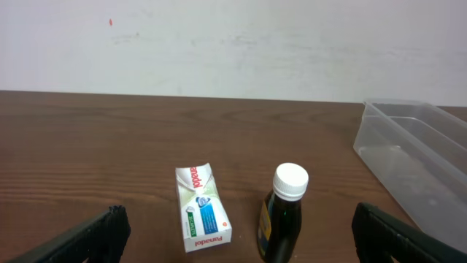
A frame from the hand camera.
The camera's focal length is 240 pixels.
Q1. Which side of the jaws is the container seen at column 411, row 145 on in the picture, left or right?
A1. right

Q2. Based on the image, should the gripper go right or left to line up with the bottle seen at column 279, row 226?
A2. right

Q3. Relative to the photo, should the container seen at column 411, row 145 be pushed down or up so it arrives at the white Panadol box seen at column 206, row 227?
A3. down

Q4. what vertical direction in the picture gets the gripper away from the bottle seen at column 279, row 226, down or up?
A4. up

